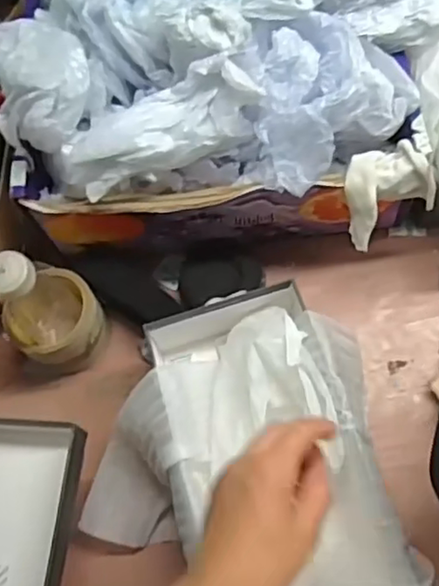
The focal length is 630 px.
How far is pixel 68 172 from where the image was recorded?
24.10 inches

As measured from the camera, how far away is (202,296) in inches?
26.97

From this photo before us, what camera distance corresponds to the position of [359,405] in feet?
2.022

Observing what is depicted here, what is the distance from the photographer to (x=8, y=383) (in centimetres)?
68.8

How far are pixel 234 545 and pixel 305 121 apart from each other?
336 millimetres

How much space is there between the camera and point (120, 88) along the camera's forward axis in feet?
2.059

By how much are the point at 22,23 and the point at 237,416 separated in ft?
1.418

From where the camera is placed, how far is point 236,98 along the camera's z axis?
1.773ft

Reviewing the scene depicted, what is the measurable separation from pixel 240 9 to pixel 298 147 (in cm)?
13.4

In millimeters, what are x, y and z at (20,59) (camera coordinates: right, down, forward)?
(-188, -222, 594)

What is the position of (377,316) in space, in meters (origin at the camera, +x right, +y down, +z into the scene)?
(0.173, 0.026, 0.677)

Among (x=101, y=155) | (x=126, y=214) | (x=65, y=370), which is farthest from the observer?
(x=65, y=370)

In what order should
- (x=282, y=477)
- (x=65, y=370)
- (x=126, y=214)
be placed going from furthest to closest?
1. (x=65, y=370)
2. (x=126, y=214)
3. (x=282, y=477)

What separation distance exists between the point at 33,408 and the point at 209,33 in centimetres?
41.6

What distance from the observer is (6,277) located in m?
0.533

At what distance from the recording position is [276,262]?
731 millimetres

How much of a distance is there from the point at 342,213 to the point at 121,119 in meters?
0.239

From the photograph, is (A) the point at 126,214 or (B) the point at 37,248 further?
(B) the point at 37,248

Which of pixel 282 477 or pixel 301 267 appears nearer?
pixel 282 477

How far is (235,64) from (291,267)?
0.268 m

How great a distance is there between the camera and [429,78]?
0.582 meters

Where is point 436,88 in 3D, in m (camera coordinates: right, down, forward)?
(0.209, -0.197, 0.578)

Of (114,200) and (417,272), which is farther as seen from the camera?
(417,272)
